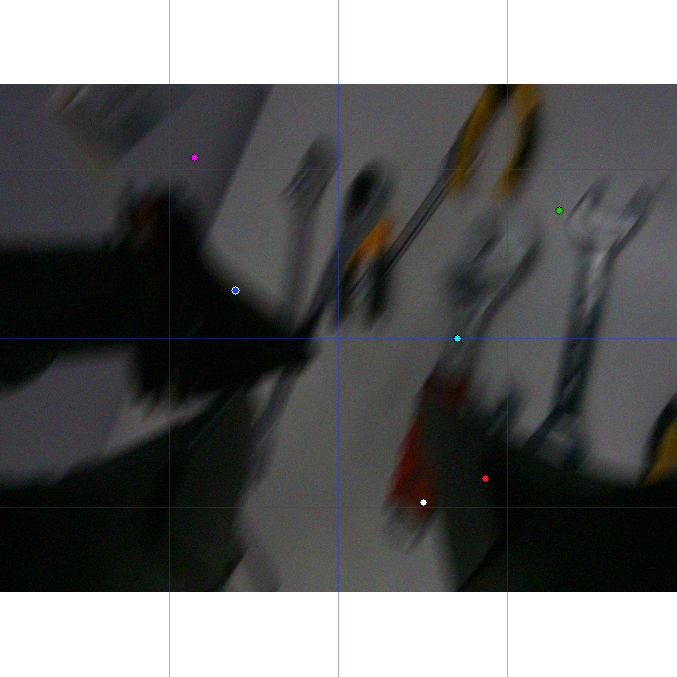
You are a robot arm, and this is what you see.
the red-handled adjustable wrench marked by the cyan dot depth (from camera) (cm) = 30.0
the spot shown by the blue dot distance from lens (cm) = 21.3
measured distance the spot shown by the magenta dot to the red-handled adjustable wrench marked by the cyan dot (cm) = 46.4
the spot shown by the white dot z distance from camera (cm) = 29.5
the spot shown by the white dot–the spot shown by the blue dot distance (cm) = 19.9
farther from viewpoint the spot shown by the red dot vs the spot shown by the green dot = spot shown by the green dot
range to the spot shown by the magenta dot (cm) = 57.2
